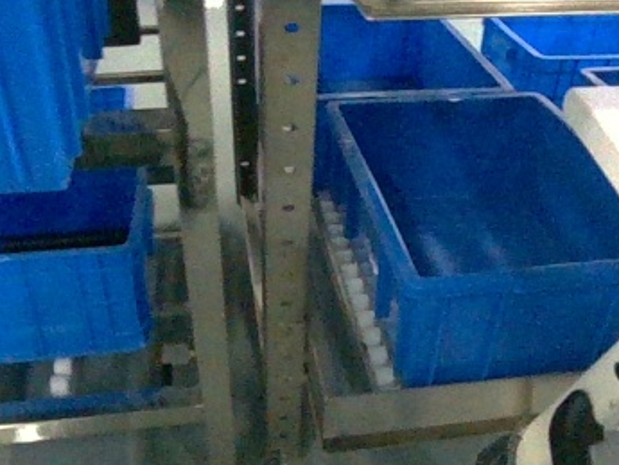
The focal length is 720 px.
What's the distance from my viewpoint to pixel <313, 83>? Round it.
around 26 inches
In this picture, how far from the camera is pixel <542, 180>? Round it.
around 42 inches
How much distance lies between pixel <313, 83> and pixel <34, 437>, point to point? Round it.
around 22 inches
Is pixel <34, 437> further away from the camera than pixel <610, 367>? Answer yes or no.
yes
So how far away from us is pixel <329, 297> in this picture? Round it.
around 38 inches
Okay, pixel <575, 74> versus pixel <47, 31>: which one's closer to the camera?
pixel <47, 31>
